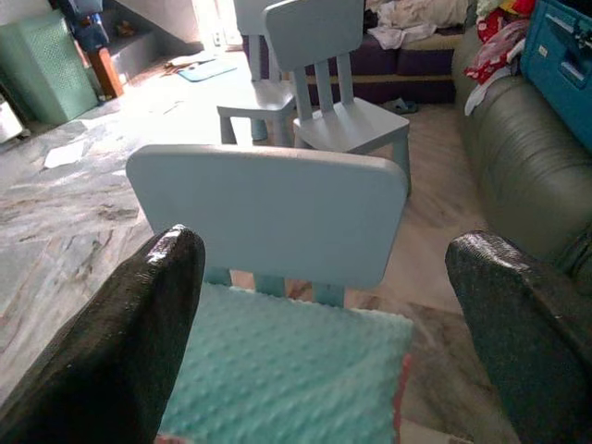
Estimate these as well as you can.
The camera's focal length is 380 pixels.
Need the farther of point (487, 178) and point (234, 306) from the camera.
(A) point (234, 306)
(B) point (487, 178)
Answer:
(B) point (487, 178)
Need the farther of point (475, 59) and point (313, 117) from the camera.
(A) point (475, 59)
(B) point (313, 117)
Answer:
(B) point (313, 117)
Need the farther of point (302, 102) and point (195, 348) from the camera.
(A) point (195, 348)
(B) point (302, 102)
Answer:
(B) point (302, 102)
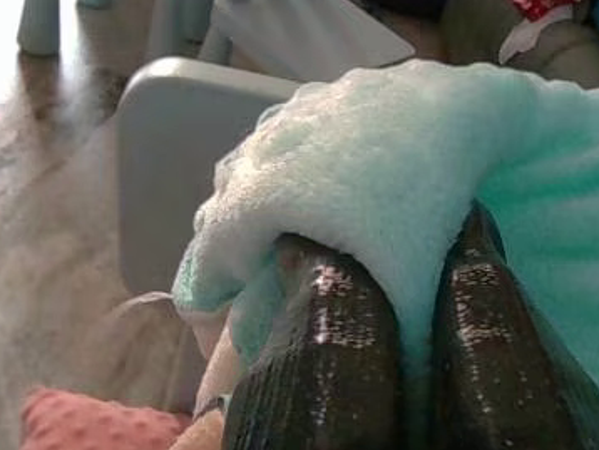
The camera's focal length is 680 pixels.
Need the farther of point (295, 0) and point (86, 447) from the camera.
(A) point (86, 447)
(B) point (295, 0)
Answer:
(B) point (295, 0)
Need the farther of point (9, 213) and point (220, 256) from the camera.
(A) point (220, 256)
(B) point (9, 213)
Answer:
(B) point (9, 213)
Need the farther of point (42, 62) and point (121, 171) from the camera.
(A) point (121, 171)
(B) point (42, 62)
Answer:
(B) point (42, 62)
